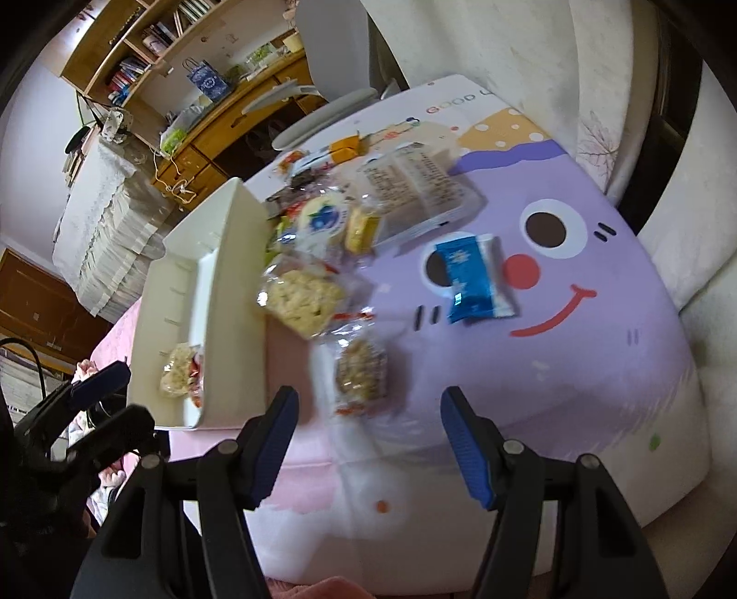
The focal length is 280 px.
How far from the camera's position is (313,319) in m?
0.257

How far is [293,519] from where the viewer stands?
0.736ft

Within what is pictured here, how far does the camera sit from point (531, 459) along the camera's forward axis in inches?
2.53

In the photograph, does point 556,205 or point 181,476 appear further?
point 556,205

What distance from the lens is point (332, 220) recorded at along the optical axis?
0.274 meters

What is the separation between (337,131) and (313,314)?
35.5 cm

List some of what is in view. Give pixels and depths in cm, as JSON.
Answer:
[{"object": "nut snack", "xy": [361, 372], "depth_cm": 21.4}, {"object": "blue wrapper", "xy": [470, 281], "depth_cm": 20.4}, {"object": "cartoon-face mat", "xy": [575, 277], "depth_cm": 18.8}]

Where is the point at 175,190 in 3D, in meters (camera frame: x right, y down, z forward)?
(-0.999, -0.652, 1.085)

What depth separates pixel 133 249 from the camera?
47.86 inches

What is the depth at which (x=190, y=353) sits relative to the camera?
365mm

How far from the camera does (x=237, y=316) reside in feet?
0.885

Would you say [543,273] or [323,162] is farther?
[323,162]

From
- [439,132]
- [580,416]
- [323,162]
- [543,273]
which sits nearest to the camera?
[580,416]

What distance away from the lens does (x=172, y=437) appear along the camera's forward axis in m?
0.351

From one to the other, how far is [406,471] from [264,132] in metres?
1.739

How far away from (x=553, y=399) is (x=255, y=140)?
1.789 metres

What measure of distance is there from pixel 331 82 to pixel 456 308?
85.7 cm

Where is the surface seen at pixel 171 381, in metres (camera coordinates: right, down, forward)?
(-0.293, 0.094, 0.334)
